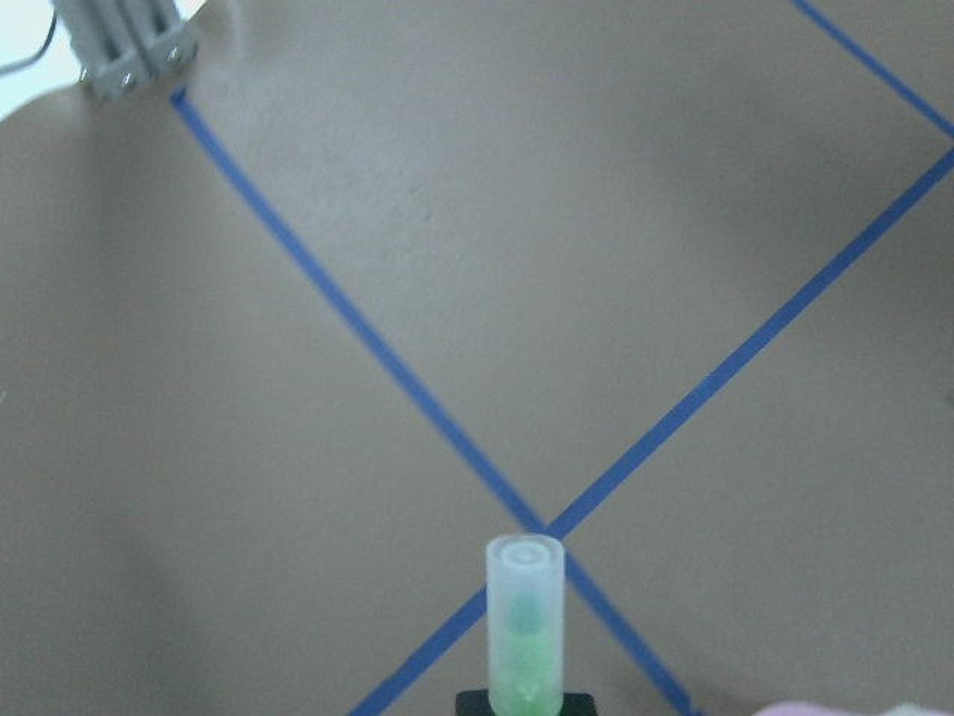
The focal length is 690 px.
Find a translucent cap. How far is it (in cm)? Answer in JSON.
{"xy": [525, 563], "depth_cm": 14.3}
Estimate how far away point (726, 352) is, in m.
0.400
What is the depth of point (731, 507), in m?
0.379
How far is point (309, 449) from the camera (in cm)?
36.0
